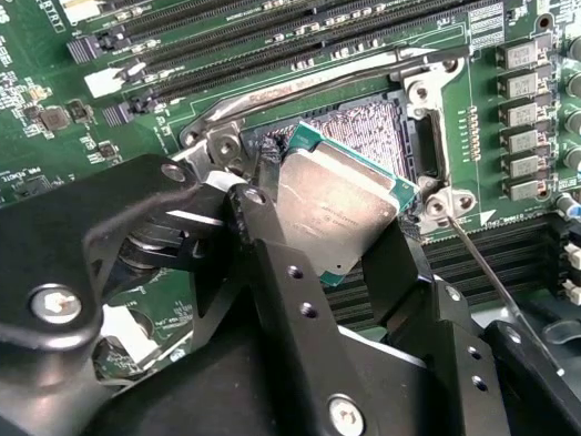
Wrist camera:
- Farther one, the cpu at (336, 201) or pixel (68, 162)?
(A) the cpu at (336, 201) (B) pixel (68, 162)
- B
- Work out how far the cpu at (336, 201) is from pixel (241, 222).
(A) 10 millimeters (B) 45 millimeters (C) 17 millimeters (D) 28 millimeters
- B
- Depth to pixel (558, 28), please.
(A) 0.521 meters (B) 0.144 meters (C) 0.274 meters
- B
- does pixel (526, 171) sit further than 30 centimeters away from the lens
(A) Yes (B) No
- B
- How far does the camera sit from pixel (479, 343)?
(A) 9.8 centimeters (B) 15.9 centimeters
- A
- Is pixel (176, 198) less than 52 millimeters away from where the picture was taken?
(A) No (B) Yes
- A
